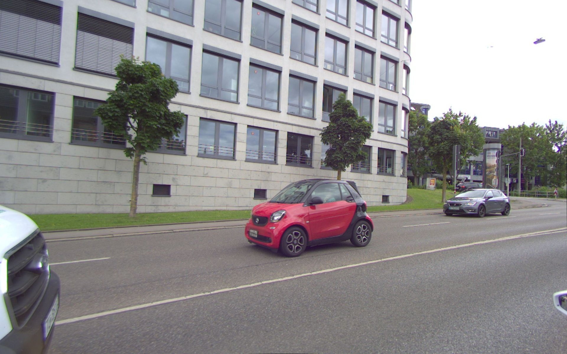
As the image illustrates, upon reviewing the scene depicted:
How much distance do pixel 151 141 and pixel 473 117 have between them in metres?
55.9

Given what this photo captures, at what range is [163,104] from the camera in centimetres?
1177

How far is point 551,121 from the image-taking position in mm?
56557

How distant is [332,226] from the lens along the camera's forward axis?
6371 mm

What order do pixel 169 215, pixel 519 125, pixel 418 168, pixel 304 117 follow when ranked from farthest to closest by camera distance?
pixel 519 125, pixel 418 168, pixel 304 117, pixel 169 215

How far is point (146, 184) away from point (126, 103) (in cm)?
440

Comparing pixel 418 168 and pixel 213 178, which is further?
pixel 418 168

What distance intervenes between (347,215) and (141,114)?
972 centimetres

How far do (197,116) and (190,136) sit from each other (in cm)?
108

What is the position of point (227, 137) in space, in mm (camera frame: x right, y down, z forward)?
(-4167, -2882, 20714)

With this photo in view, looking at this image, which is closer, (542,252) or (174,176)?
(542,252)

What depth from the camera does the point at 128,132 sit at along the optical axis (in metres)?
13.6

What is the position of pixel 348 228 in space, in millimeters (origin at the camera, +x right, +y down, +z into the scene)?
(1413, 1059, 6484)

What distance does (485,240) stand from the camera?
7.27 m

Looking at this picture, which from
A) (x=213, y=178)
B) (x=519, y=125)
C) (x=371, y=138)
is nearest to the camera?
(x=213, y=178)

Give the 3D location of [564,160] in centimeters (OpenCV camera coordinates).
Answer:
(5278, -346, 5502)

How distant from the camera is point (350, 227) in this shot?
6.55m

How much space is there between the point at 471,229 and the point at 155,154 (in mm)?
13406

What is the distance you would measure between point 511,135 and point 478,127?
965 centimetres

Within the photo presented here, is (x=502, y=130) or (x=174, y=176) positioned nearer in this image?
(x=174, y=176)

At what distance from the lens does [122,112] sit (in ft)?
37.0

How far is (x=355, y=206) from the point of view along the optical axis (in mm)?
6674

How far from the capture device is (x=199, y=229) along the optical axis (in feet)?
31.5
